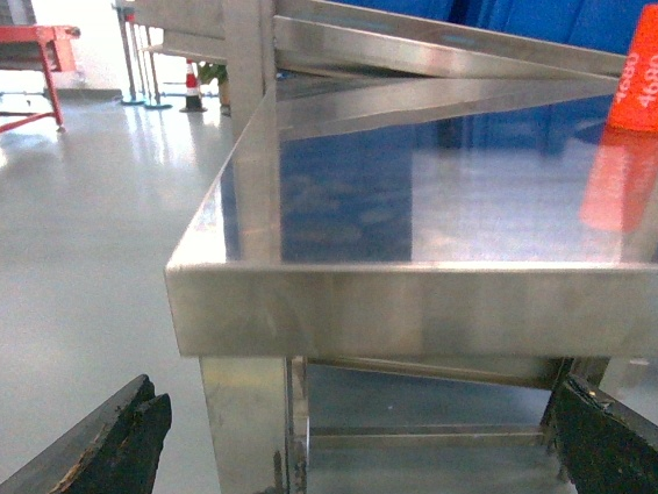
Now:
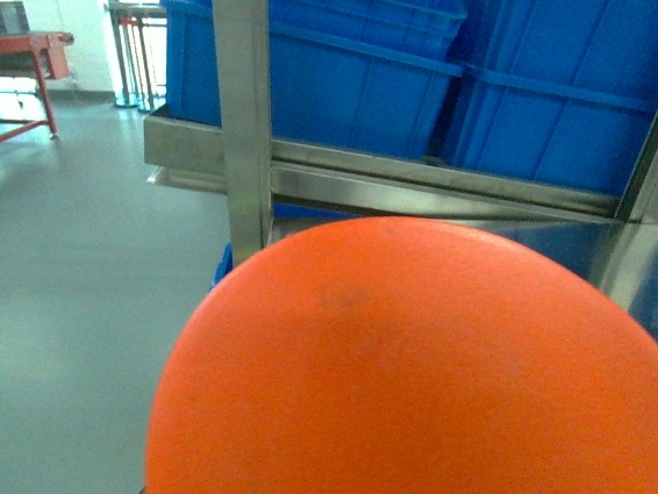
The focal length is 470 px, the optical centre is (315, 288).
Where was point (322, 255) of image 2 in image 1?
moved
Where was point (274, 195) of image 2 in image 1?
[278, 55]
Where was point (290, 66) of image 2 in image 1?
out of view
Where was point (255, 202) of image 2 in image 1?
[257, 59]
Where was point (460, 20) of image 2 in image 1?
out of view
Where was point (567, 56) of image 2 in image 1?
out of view
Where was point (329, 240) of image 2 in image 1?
moved
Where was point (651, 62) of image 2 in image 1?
out of view
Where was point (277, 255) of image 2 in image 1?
moved
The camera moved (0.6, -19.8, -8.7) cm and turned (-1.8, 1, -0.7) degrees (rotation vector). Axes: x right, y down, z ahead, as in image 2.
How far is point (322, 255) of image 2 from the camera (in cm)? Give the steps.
In image 1: it moved, so can't triangulate
Depth ≈ 8.0 cm
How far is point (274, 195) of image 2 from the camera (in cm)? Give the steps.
In image 1: (278, 55)
Lens distortion: small
Corrected for the turn = (278, 55) rotated by (1.8, -1, 0.7) degrees = (272, 35)
Parallax in y = 35 - 195 = -160 px
Pixels from centre = 35 - 288 = -253 px
Depth = (focal length · move down - pixels from centre · move ahead) / parallax = (470 · (-19.8) - (-253) · (-8.7)) / (-160) = (-9306 - 2201.1) / (-160) = -11507.1 / (-160) = 71.9 cm
